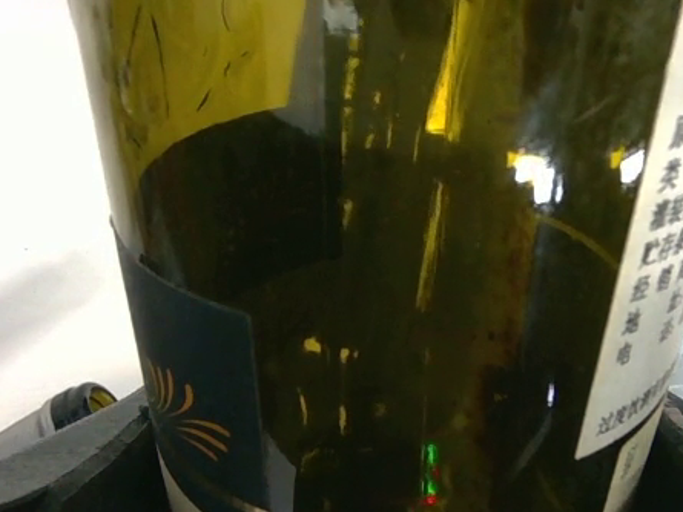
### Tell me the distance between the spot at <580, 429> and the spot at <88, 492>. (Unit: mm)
54 millimetres

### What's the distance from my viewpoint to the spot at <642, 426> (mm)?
69 millimetres

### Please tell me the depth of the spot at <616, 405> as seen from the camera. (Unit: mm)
63 millimetres

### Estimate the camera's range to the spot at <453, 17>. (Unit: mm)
47 millimetres

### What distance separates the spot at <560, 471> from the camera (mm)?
64 millimetres

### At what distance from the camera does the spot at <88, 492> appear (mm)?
76 millimetres

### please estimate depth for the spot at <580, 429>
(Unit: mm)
63 millimetres

